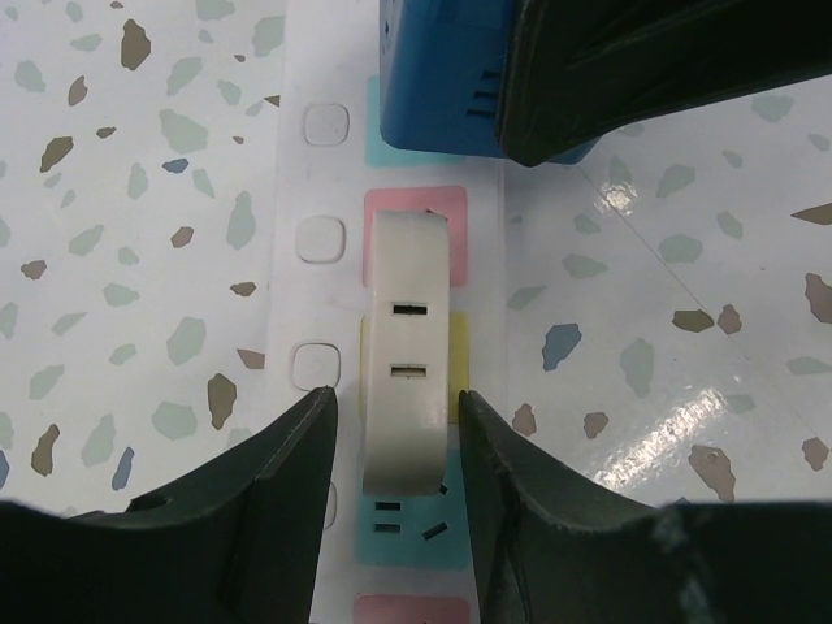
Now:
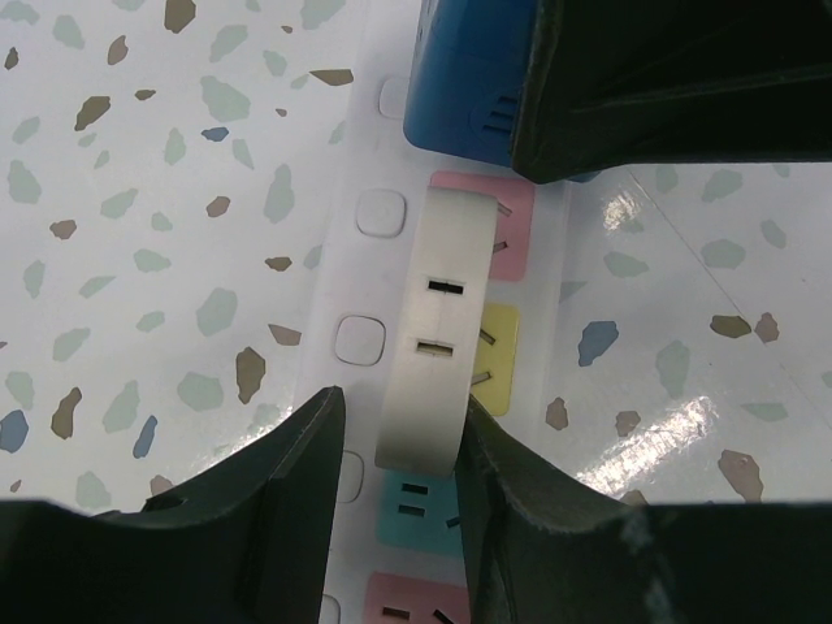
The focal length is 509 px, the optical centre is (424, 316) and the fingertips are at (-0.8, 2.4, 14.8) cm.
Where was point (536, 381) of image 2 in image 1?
[495, 386]
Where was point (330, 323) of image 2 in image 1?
[285, 352]
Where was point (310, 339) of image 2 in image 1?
[269, 369]
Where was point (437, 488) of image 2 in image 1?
[409, 502]
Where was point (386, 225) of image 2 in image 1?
[327, 251]
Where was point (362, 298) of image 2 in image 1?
[312, 324]
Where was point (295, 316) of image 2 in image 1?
[262, 340]
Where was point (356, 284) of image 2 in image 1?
[305, 311]
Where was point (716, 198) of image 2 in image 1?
[671, 193]
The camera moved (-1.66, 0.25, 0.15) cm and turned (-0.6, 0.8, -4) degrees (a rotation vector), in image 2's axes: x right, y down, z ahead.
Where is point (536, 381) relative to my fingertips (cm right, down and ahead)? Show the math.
Match in image 1: (495, 386)
Lens distortion: small
Without the rotation = (495, 386) rotated by (0.6, -0.8, 4) degrees = (483, 385)
Disparity in x = 483 − 536 = -53 px
Pixels from centre = 483 − 424 = 59 px
Depth = (focal length × move right − pixels from centre × move ahead) / disparity = (509 × (-1.66) − 59 × 0.15) / (-53) = (-844.94 − 8.85) / (-53) = -853.79 / (-53) = 16.1 cm
Right of the camera = (x − centre x) × depth / focal length = (536 − 424) × 16.1 / 509 = 3.5 cm
Down from the camera = (y − centre y) × depth / focal length = (381 − 316) × 16.1 / 509 = 2.1 cm
From the fingertips = (right, down, depth) − fingertips = (3.5, 2.1, 16.1) − (-0.8, 2.4, 14.8) = (4.3, -0.3, 1.3) cm
Would closing now pinch that exact spot? maybe
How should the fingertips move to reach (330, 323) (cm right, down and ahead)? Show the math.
Match in image 1: (285, 352)
Lens distortion: small
Without the rotation = (285, 352) rotated by (0.6, -0.8, 4) degrees = (275, 337)
Disparity in x = 275 − 330 = -55 px
Pixels from centre = 275 − 424 = -149 px
Depth = (focal length × move right − pixels from centre × move ahead) / disparity = (509 × (-1.66) − (-149) × 0.15) / (-55) = (-844.94 − (-22.35)) / (-55) = -822.59 / (-55) = 15.0 cm
Right of the camera = (x − centre x) × depth / focal length = (330 − 424) × 15.0 / 509 = -2.8 cm
Down from the camera = (y − centre y) × depth / focal length = (323 − 316) × 15.0 / 509 = 0.2 cm
From the fingertips = (right, down, depth) − fingertips = (-2.8, 0.2, 15.0) − (-0.8, 2.4, 14.8) = (-2.0, -2.2, 0.2) cm
Would closing now pinch that exact spot? no
